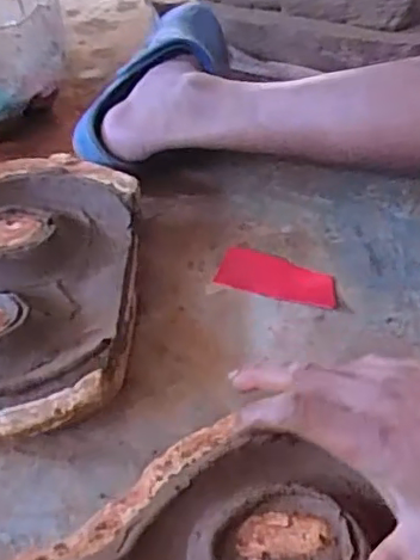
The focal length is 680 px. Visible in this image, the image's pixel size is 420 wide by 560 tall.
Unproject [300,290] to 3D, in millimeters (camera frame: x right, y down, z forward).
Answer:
(79, 10, 596)

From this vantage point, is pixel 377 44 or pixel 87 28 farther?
pixel 87 28

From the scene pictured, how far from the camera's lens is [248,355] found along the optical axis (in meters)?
0.551

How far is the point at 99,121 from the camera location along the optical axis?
65.9 cm

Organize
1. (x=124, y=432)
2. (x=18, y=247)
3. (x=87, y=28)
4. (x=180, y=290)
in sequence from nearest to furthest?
1. (x=124, y=432)
2. (x=18, y=247)
3. (x=180, y=290)
4. (x=87, y=28)

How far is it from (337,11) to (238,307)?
425 millimetres

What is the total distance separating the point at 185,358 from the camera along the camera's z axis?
1.792ft

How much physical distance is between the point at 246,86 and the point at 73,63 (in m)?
0.346

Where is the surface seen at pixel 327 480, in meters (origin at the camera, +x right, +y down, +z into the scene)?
(0.073, 0.125, 0.421)

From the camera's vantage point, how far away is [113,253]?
1.856ft

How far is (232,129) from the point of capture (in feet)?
2.015

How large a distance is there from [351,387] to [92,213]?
0.298 meters

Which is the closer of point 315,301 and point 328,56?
point 315,301

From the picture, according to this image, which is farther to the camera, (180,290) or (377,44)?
(377,44)

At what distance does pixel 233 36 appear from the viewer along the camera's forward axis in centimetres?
85.2

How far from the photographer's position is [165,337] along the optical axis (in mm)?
561

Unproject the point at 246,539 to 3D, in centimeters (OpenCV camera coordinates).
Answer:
(2.1, 14.8, 38.4)

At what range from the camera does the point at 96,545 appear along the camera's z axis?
0.387 m

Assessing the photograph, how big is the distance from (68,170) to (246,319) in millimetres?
207

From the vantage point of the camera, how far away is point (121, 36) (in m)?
0.945

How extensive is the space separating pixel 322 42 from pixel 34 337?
0.529 meters

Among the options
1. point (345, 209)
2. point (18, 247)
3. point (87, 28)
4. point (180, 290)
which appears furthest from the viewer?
point (87, 28)
